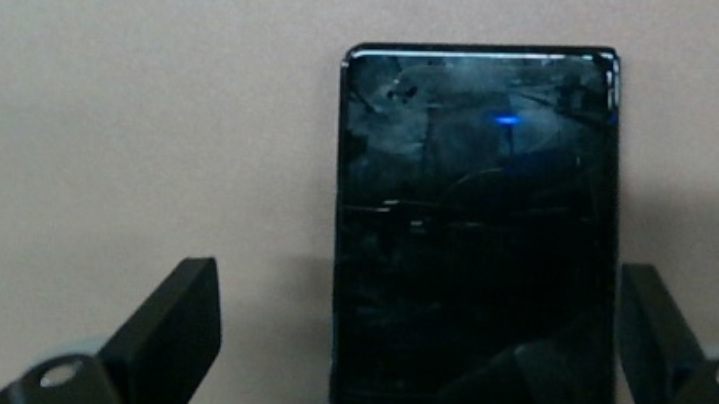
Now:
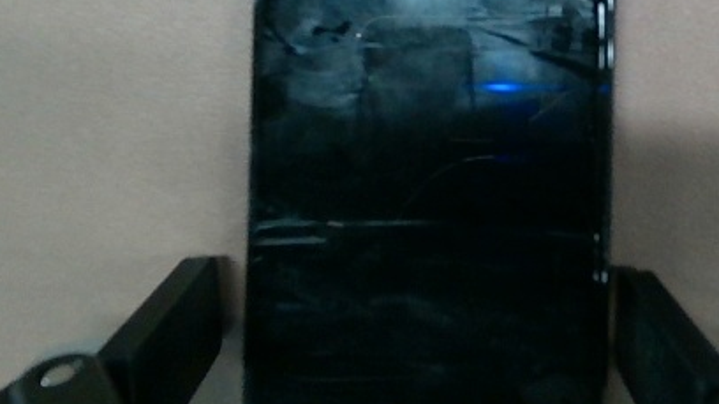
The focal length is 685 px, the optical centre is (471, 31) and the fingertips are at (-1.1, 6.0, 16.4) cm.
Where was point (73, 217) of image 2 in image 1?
[185, 241]
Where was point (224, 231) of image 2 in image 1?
[311, 251]
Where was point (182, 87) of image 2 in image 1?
[277, 137]
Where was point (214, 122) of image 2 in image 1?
[302, 165]
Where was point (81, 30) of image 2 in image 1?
[197, 92]
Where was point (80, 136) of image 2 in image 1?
[193, 176]
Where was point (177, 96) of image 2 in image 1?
[273, 144]
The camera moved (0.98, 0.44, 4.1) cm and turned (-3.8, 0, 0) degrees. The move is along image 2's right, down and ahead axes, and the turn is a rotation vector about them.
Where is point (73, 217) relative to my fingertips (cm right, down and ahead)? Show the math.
Match in image 1: (185, 241)
Lens distortion: small
Without the rotation = (185, 241) rotated by (3.8, 0, 0) degrees = (190, 192)
Disparity in x = 190 - 73 = 117 px
Pixels from centre = 190 - 471 = -281 px
Depth = (focal length * move right - pixels from centre * move ahead) / disparity = (685 * 0.98 - (-281) * 4.1) / 117 = (671.3 - (-1152.1)) / 117 = 1823.4 / 117 = 15.6 cm
Right of the camera ≈ -9.2 cm
Down from the camera ≈ 4.3 cm
Offset = (right, down, depth) - fingertips = (-9.2, 4.3, 15.6) - (-1.1, 6.0, 16.4) = (-8.1, -1.7, -0.8) cm
Between the fingers? no
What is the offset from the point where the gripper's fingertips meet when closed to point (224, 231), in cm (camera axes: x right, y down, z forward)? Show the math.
Match in image 1: (311, 251)
Lens distortion: small
Without the rotation = (311, 251) rotated by (3.8, 0, 0) degrees = (314, 202)
Disparity in x = 314 - 224 = 90 px
Pixels from centre = 314 - 471 = -157 px
Depth = (focal length * move right - pixels from centre * move ahead) / disparity = (685 * 0.98 - (-157) * 4.1) / 90 = (671.3 - (-643.7)) / 90 = 1315 / 90 = 14.6 cm
Right of the camera = (x - centre x) * depth / focal length = (224 - 471) * 14.6 / 685 = -5.3 cm
Down from the camera = (y - centre y) * depth / focal length = (231 - 31) * 14.6 / 685 = 4.3 cm
Offset = (right, down, depth) - fingertips = (-5.3, 4.3, 14.6) - (-1.1, 6.0, 16.4) = (-4.2, -1.7, -1.8) cm
Between the fingers? no
